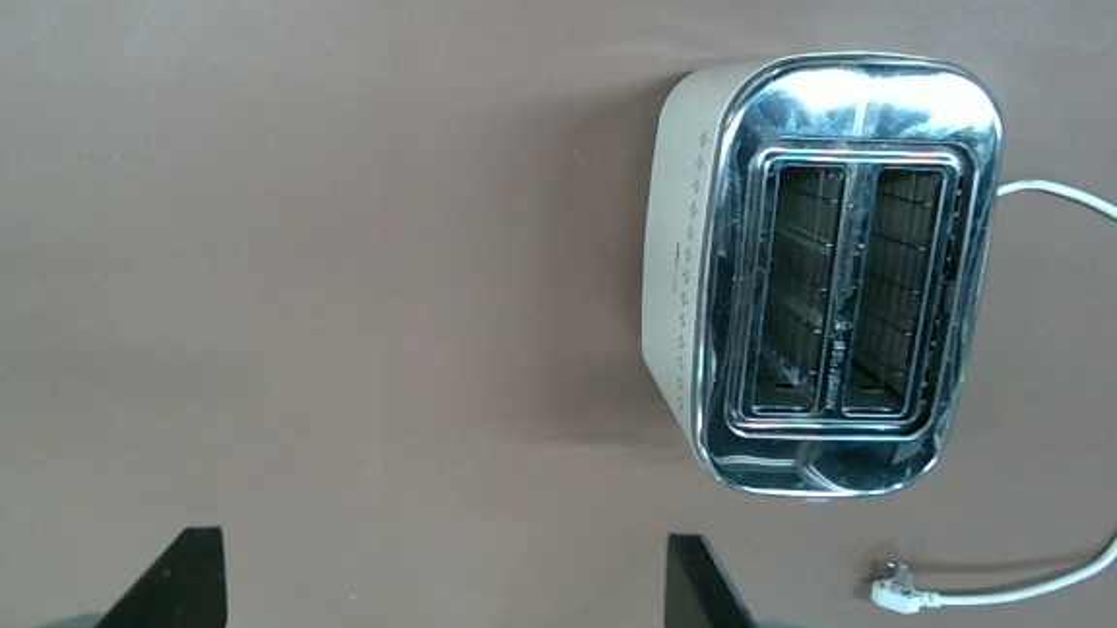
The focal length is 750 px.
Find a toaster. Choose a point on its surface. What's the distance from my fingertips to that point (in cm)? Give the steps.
Where the fingertips would meet: pixel (452, 549), depth: about 16.4 cm
Toaster: pixel (821, 200), depth: about 40.4 cm
Ahead = object depth - fingertip depth = 40.4 - 16.4 = 24.0 cm
Right of the fingertips: about 18.4 cm
Down from the fingertips: about -10.1 cm
Distance = sqrt(ahead^2 + right^2 + down^2) = sqrt(24.0^2 + 18.4^2 + (-10.1)^2) = 31.9 cm
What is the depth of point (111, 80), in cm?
54.5
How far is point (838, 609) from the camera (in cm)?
65.8
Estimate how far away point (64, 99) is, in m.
0.547
